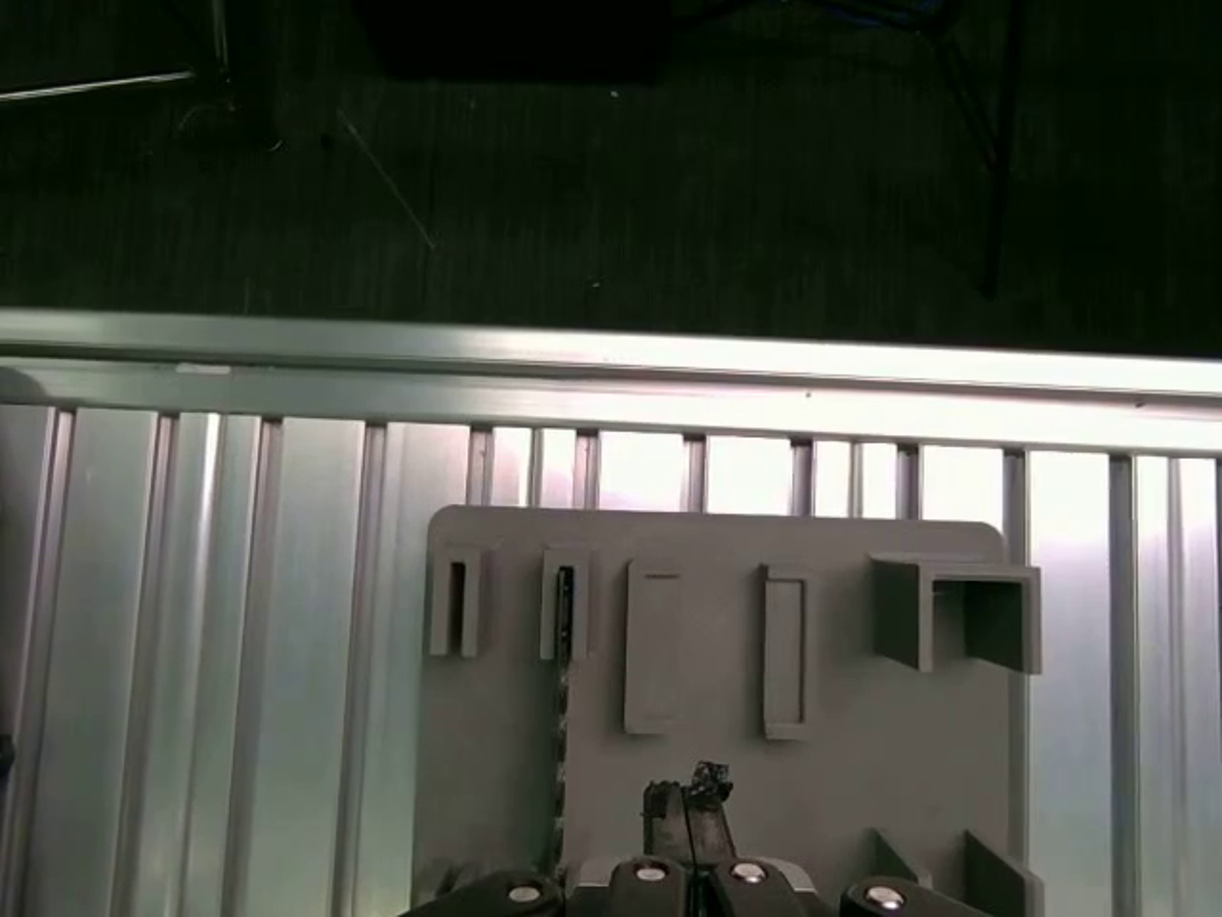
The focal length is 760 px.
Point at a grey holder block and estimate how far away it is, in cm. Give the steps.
Location: (927, 597)
Edges: (876, 612), (1040, 615)
Span in pixels = √((1040 − 876)² + (615 − 612)²) = 164 px
Actual span ≈ 5.0 cm
Distance from the camera = focal length × actual span / span in pixels = 760 × 5.0 / 164 = 23.2 cm
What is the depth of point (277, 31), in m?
1.13
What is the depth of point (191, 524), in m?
0.28
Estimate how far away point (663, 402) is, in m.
0.28
